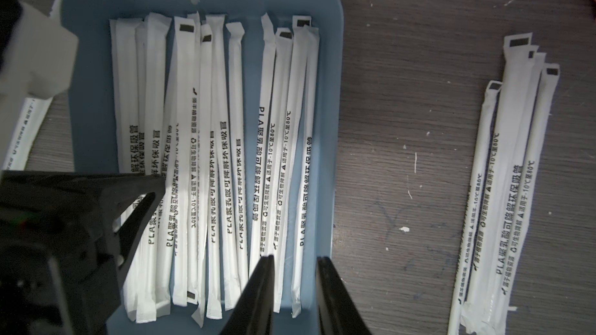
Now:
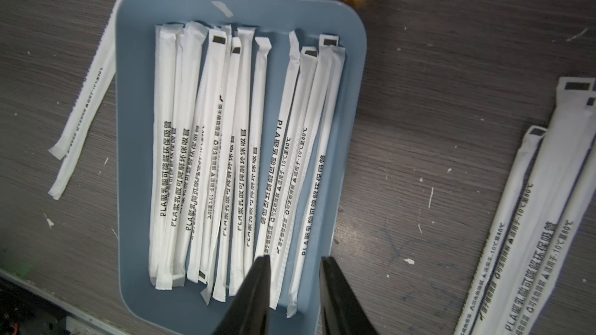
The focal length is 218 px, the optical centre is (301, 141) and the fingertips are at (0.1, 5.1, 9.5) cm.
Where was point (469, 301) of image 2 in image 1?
[463, 255]
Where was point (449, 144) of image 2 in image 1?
[424, 108]
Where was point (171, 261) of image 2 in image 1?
[153, 285]
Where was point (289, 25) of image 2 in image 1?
[261, 8]
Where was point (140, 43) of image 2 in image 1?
[92, 41]
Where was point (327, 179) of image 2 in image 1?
[317, 161]
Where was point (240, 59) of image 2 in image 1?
[212, 47]
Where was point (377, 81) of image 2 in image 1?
[352, 57]
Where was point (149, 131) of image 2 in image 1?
[111, 139]
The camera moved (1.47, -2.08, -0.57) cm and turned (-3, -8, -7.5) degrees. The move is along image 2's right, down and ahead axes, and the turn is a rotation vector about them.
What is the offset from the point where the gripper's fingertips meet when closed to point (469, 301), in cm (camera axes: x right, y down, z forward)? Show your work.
Match in image 1: (463, 255)
Lens distortion: small, but non-square pixels can throw off triangulation
Depth ≈ 17.9 cm
Right of the camera ≈ 13.9 cm
Down from the camera ≈ 12.3 cm
Offset = (right, down, depth) - fingertips = (13.9, 12.3, 17.9) - (0.1, 5.1, 9.5) = (13.8, 7.2, 8.4) cm
Would the fingertips close on that exact spot? no
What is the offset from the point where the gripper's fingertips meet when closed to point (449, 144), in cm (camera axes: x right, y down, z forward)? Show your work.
Match in image 1: (424, 108)
Lens distortion: small, but non-square pixels can throw off triangulation
Depth ≈ 16.8 cm
Right of the camera ≈ 11.5 cm
Down from the camera ≈ 0.1 cm
Offset = (right, down, depth) - fingertips = (11.5, 0.1, 16.8) - (0.1, 5.1, 9.5) = (11.4, -5.0, 7.3) cm
Would the fingertips close on that exact spot? no
